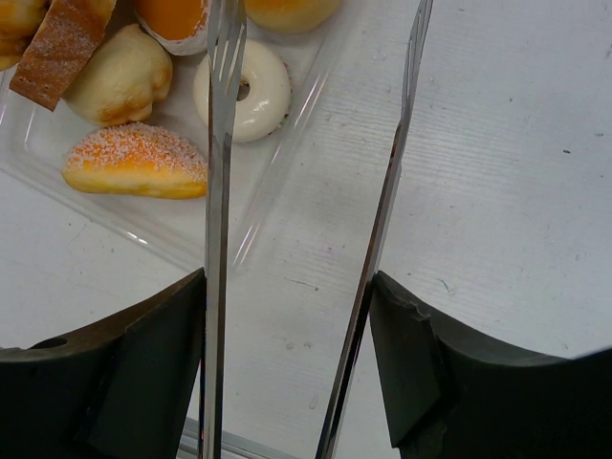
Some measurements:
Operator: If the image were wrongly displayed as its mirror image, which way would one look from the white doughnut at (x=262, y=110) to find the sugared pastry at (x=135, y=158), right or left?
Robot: Right
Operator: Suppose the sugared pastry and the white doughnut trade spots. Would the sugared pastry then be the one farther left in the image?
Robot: No
